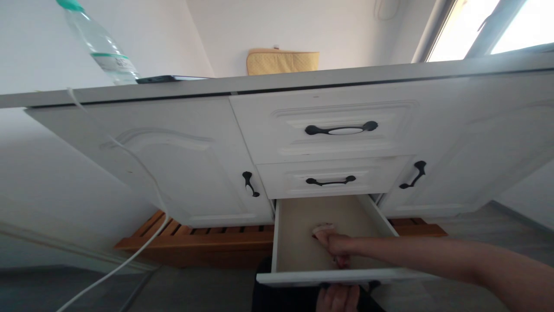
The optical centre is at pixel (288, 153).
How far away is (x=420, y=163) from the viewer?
1.172 feet

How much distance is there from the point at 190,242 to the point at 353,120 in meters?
0.912

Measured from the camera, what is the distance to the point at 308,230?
47.0 centimetres

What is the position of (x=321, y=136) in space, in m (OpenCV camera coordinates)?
(0.066, -0.046, 0.272)

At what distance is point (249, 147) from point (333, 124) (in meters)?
0.192

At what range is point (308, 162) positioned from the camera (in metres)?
0.334

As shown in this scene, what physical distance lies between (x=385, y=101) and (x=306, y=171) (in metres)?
0.256

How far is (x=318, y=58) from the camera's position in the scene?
5.789 ft

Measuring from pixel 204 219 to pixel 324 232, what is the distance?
49.1 centimetres

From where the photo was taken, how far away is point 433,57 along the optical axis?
1.419m

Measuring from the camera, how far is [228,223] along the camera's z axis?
1.970ft

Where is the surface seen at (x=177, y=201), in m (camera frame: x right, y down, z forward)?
(-0.394, 0.226, 0.475)

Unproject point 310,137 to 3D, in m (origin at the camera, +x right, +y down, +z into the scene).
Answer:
(0.045, -0.043, 0.274)

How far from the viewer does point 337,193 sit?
18.09 inches

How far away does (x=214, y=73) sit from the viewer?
1921 mm

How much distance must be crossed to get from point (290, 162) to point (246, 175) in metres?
0.132

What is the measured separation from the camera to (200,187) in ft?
1.385

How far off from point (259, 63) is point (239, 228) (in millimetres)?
2276
